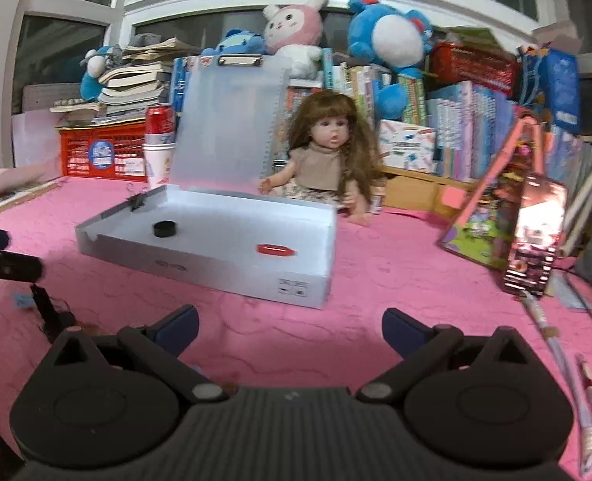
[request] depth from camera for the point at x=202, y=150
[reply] 55.6cm
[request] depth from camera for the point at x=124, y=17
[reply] 66.4cm
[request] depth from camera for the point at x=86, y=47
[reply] 60.0cm
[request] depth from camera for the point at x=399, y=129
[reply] 53.8cm
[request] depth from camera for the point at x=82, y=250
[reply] 28.3cm
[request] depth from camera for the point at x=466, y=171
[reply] 55.7cm
